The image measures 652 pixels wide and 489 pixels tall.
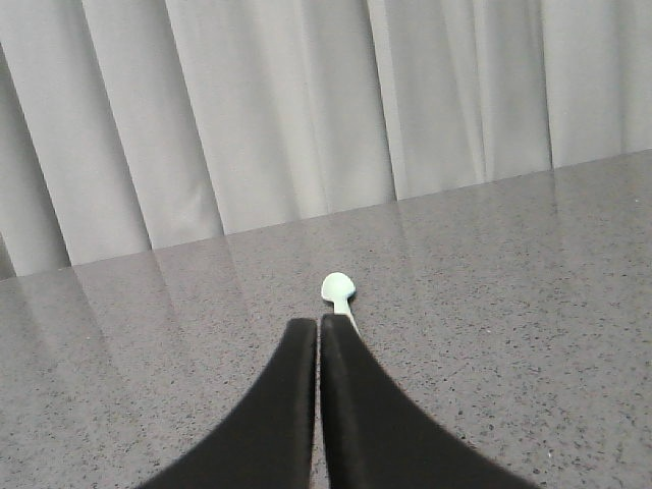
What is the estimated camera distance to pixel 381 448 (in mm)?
67

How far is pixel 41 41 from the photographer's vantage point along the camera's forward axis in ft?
2.386

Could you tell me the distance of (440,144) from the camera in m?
0.754

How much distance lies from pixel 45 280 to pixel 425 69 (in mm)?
651

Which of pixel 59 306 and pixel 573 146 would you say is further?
pixel 573 146

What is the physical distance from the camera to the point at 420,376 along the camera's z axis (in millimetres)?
342

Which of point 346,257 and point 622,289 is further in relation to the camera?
point 346,257

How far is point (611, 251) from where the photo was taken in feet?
1.495

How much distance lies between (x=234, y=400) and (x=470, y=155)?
1.794ft

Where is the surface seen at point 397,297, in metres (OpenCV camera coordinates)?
(0.077, 0.068, 0.458)

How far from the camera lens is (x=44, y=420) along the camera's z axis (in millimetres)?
396

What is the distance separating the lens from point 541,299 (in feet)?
1.323

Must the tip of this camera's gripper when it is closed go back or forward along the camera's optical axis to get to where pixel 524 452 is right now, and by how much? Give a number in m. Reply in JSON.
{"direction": "forward", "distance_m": 0.142}

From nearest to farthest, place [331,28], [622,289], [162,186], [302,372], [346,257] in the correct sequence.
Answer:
[302,372]
[622,289]
[346,257]
[331,28]
[162,186]

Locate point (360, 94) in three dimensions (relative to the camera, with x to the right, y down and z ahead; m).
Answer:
(0.069, -0.189, 0.736)

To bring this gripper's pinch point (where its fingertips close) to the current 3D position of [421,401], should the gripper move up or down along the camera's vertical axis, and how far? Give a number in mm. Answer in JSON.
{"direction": "down", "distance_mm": 82}

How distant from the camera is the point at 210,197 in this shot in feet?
2.585

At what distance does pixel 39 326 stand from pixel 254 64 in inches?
17.58

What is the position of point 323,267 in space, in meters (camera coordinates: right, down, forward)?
(0.012, 0.050, 0.574)

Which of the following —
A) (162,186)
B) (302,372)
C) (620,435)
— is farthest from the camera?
(162,186)

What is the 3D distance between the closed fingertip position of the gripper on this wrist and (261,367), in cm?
29.3

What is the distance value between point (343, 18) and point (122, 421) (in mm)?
573

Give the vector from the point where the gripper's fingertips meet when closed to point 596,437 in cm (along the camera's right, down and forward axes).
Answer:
(14.6, 8.0, 14.1)

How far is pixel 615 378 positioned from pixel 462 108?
1.708ft

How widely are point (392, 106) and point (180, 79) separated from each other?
0.310 metres

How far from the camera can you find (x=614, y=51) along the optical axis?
0.695 m

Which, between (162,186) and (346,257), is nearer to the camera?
(346,257)
